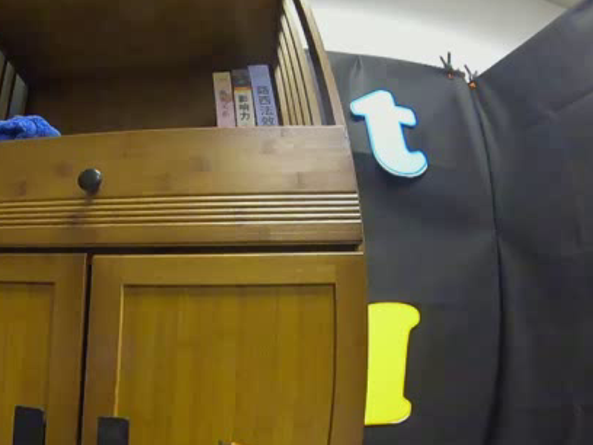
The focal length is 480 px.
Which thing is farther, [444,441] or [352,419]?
[444,441]

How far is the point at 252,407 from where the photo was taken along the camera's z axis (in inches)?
16.22

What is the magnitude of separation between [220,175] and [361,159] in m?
0.676

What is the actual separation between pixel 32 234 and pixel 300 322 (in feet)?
0.959

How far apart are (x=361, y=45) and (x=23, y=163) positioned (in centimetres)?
124.7

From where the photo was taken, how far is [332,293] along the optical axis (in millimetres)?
458

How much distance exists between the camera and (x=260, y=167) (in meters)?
0.491

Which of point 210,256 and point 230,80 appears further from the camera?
point 230,80

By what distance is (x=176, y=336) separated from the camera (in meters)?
0.421

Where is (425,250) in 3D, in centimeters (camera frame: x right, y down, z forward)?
(30.9, 6.9, 107.2)

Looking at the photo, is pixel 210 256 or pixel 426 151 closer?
pixel 210 256

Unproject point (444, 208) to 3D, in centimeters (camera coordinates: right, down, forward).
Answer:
(37.0, -3.9, 111.4)

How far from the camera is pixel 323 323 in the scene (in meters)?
0.447

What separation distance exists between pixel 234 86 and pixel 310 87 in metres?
0.170

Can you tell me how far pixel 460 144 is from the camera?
3.905ft

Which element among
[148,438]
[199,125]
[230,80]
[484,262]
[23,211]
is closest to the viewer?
[148,438]

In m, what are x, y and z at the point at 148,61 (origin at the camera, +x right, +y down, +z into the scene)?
(-0.277, -0.378, 0.874)

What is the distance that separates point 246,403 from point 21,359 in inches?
9.20

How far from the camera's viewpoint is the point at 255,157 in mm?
495

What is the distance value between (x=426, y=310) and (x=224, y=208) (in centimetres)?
72.2

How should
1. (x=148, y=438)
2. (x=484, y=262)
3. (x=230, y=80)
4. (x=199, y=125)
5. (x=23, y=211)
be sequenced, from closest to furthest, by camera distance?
(x=148, y=438) → (x=23, y=211) → (x=230, y=80) → (x=199, y=125) → (x=484, y=262)

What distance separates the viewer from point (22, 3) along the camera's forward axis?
0.640 m

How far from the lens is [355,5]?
1691mm
